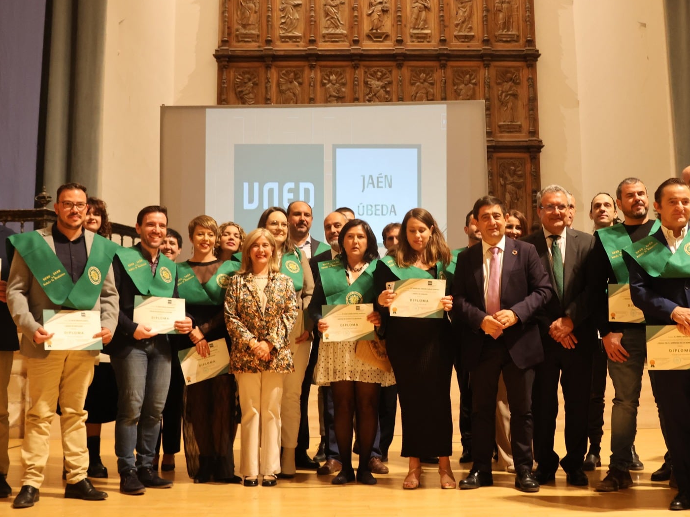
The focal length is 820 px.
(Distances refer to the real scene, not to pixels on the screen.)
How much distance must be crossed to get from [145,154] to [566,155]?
5.27 metres

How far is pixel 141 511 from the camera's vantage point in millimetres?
3736

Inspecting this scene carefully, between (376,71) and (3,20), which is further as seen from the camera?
(376,71)

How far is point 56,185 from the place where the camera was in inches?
341

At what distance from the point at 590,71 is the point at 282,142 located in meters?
4.08

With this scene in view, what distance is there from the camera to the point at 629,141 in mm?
9106

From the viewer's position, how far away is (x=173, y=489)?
14.3 ft

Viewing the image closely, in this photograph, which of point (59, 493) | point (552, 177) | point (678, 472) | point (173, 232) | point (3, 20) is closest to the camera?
point (678, 472)

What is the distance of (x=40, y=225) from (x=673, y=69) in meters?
6.33

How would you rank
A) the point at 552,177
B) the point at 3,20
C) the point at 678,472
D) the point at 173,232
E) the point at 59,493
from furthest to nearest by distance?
the point at 552,177, the point at 3,20, the point at 173,232, the point at 59,493, the point at 678,472

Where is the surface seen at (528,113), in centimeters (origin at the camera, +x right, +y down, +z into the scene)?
(237, -187, 1039)

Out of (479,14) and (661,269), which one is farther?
(479,14)

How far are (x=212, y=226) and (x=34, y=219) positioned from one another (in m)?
2.44

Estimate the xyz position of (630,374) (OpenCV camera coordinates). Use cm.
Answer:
(140, 57, 392)

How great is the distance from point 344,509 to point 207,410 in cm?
120

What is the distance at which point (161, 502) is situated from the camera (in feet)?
13.0

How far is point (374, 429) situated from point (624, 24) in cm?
670

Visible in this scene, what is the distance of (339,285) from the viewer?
4493 mm

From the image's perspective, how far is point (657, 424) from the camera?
21.4ft

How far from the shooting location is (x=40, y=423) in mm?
3986

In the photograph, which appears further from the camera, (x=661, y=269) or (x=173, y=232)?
(x=173, y=232)

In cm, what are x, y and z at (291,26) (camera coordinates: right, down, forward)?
(-69, -302, 1070)

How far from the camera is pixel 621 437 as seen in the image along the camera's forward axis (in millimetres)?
3961
